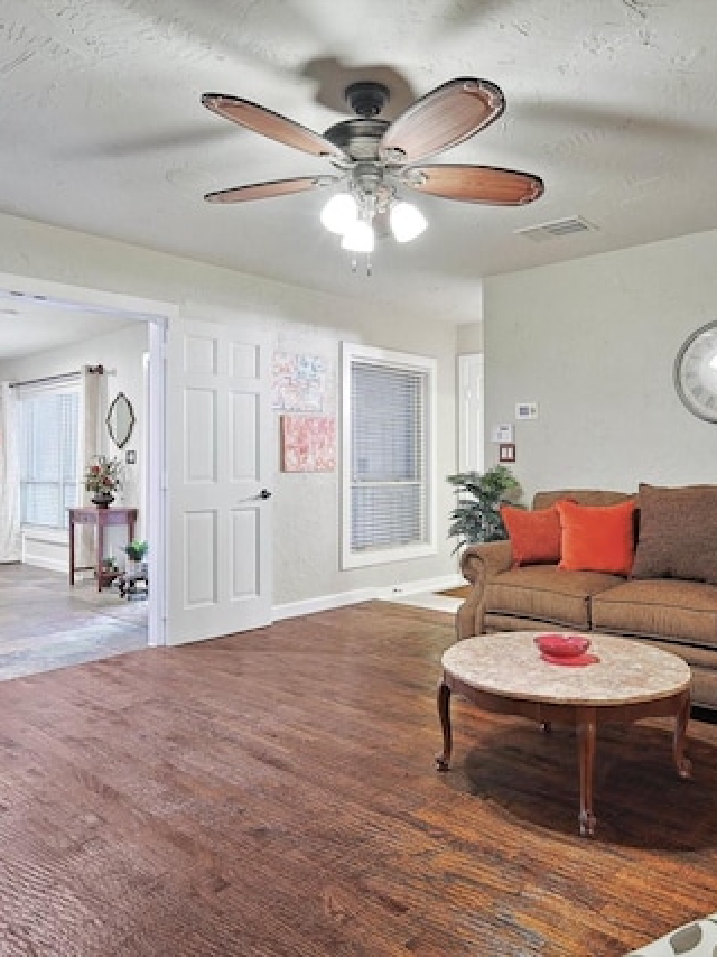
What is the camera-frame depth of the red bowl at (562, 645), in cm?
253.3
